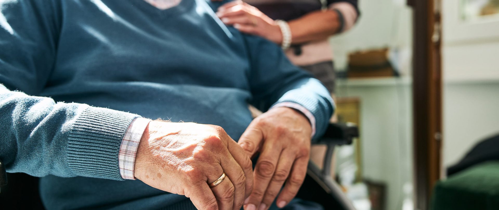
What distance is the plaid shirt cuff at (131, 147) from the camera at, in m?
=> 0.437 m.
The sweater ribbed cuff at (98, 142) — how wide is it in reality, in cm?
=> 8.4 cm.
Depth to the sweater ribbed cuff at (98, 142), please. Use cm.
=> 43.3 cm.
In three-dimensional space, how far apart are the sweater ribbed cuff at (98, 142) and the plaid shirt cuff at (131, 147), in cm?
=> 3.9 cm.
